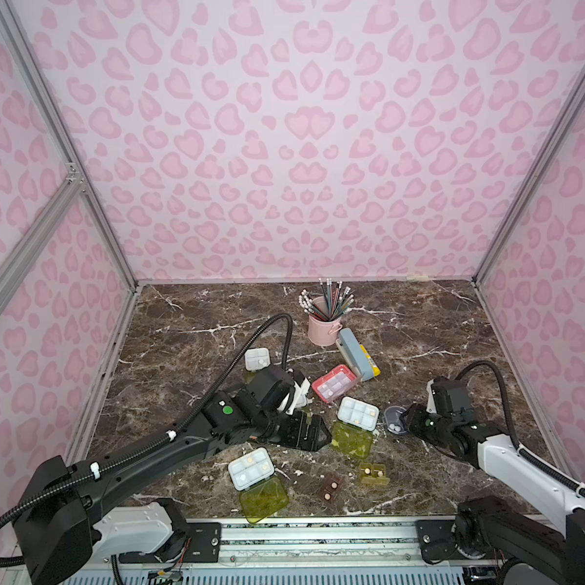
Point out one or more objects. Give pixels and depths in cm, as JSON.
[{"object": "pink red rectangular pillbox", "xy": [338, 380], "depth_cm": 98.5}, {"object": "aluminium base rail", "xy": [373, 543], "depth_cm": 76.1}, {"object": "small dark red pillbox", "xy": [331, 486], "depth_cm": 81.7}, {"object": "yellow glue stick", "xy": [377, 371], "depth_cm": 99.0}, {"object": "small yellow pillbox", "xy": [374, 475], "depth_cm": 81.9}, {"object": "grey blue stapler", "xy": [347, 342], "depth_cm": 100.2}]
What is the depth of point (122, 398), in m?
0.97
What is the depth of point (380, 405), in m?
0.94
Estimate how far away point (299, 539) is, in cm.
76.3
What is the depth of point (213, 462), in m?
0.86
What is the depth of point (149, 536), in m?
0.59
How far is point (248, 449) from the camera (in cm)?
87.7
